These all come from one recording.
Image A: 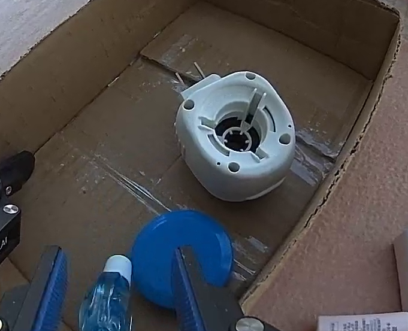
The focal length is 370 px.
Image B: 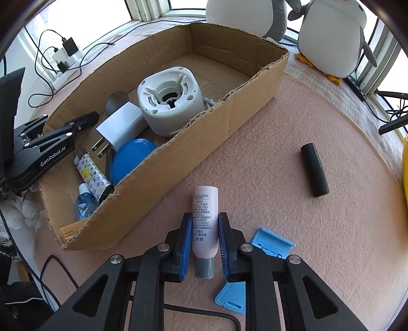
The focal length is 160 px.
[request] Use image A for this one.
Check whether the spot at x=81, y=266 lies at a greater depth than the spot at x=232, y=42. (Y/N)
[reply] N
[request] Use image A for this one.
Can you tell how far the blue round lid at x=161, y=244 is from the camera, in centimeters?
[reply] The distance from the camera to the blue round lid at x=161, y=244 is 17.3 cm.
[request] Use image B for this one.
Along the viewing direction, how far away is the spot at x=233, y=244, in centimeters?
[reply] Measured from the camera, the spot at x=233, y=244 is 8.2 cm away.
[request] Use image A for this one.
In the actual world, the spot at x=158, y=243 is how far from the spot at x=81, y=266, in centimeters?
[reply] The spot at x=158, y=243 and the spot at x=81, y=266 are 4.9 cm apart.
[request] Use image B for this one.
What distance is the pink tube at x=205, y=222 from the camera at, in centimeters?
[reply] The depth of the pink tube at x=205, y=222 is 11.1 cm.
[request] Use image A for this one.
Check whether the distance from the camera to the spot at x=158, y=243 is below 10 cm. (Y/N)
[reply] N
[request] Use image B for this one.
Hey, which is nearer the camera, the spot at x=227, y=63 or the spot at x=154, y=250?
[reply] Measured from the camera, the closer of the spot at x=227, y=63 and the spot at x=154, y=250 is the spot at x=154, y=250.
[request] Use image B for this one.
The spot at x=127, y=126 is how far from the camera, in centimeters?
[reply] The camera depth at the spot at x=127, y=126 is 13.0 cm.
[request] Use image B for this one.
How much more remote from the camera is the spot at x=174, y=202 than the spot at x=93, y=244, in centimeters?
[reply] Compared with the spot at x=93, y=244, the spot at x=174, y=202 is farther from the lens by 4.9 cm.
